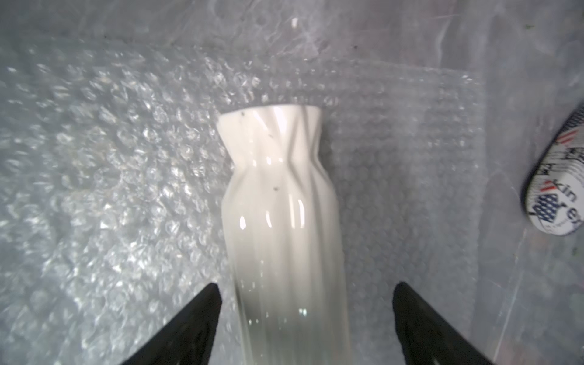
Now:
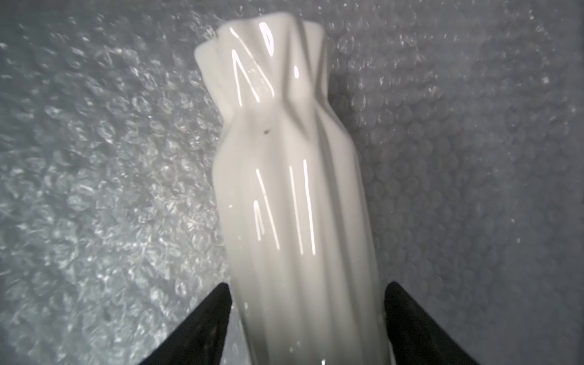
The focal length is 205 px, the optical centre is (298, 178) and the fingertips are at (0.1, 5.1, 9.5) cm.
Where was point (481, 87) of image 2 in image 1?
[423, 143]
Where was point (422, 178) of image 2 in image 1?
[378, 207]
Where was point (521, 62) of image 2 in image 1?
[448, 128]
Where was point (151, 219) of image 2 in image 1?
[154, 239]
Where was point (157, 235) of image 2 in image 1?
[158, 253]
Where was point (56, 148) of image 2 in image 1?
[64, 173]
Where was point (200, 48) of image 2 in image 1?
[225, 116]
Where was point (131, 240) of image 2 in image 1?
[133, 257]
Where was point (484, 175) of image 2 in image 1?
[420, 207]
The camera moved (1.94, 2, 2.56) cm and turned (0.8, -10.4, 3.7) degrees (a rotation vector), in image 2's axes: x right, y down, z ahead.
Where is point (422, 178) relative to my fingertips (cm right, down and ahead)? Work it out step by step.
In image 1: (378, 207)
Lens distortion: small
Without the rotation = (378, 207) rotated by (-0.8, 10.4, -3.7) degrees = (427, 206)
Disparity in y = 206 - 178 = 28 px
Pixels from centre = 206 - 178 = 28 px
Depth = (focal length * move down - pixels from centre * move ahead) / disparity = (205 * 2 - 28 * 2.56) / 28 = (410 - 71.68) / 28 = 338.32 / 28 = 12.1 cm
Right of the camera = (x - centre x) * depth / focal length = (422 - 298) * 12.1 / 205 = 7.3 cm
Down from the camera = (y - centre y) * depth / focal length = (178 - 178) * 12.1 / 205 = 0.0 cm
From the fingertips = (right, down, depth) - fingertips = (7.3, 0.0, 12.1) - (0.1, 5.1, 9.5) = (7.2, -5.1, 2.6) cm
Between the fingers? no
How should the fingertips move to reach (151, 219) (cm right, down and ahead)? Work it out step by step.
In image 1: (154, 239)
Lens distortion: small
Without the rotation = (154, 239) rotated by (-0.8, 10.4, -3.7) degrees = (207, 243)
Disparity in x = 207 - 151 = 56 px
Pixels from centre = 207 - 298 = -91 px
Depth = (focal length * move right - pixels from centre * move ahead) / disparity = (205 * 1.94 - (-91) * 2.56) / 56 = (397.7 - (-232.96)) / 56 = 630.66 / 56 = 11.3 cm
Right of the camera ≈ -8.2 cm
Down from the camera ≈ 2.1 cm
From the fingertips = (right, down, depth) - fingertips = (-8.2, 2.1, 11.3) - (0.1, 5.1, 9.5) = (-8.3, -3.0, 1.8) cm
Between the fingers? no
